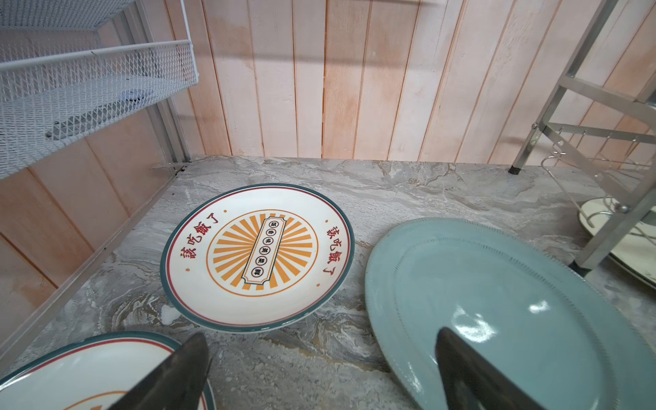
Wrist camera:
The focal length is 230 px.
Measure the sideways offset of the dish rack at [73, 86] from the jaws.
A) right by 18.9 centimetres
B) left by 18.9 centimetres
B) left by 18.9 centimetres
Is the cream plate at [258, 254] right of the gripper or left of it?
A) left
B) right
A) left
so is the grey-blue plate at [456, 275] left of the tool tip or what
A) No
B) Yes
A) No
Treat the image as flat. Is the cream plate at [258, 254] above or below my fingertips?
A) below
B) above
B) above
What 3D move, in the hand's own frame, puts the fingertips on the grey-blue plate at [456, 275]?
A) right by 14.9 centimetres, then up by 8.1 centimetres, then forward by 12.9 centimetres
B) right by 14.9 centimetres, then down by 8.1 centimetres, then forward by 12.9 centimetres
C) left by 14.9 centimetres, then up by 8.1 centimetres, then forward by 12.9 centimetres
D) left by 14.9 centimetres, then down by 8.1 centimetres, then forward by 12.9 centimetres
B) right by 14.9 centimetres, then down by 8.1 centimetres, then forward by 12.9 centimetres
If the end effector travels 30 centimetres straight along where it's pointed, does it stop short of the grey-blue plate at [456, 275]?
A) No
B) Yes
A) No
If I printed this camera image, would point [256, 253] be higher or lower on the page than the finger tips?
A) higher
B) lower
A) higher
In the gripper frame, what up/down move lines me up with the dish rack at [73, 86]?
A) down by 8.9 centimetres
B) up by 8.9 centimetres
B) up by 8.9 centimetres
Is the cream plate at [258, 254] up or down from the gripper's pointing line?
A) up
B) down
B) down
